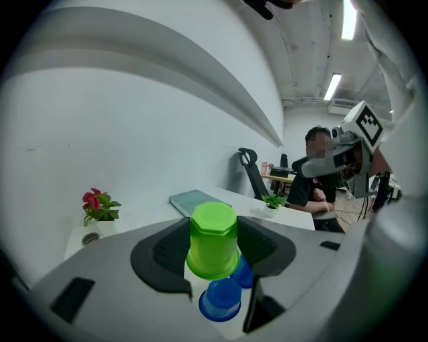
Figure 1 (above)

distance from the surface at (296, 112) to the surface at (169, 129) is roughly 193 inches
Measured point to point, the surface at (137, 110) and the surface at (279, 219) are 28 inches apart.
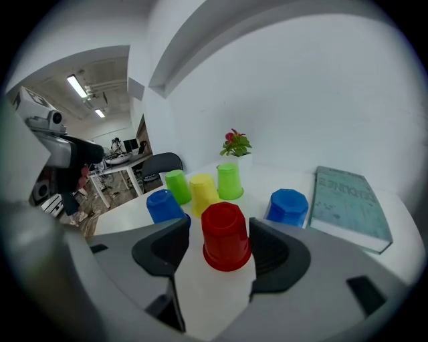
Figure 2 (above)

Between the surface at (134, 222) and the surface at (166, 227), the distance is 9 inches.
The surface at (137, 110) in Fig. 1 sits 12 inches from the camera.
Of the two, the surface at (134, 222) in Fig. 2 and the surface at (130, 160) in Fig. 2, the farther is the surface at (130, 160) in Fig. 2.
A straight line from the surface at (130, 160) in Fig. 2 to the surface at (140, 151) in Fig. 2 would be 75 inches long.
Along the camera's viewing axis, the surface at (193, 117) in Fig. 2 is 25 inches out.
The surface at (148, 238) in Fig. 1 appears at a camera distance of 2 inches.
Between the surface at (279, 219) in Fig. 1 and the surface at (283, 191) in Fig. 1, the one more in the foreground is the surface at (279, 219) in Fig. 1.
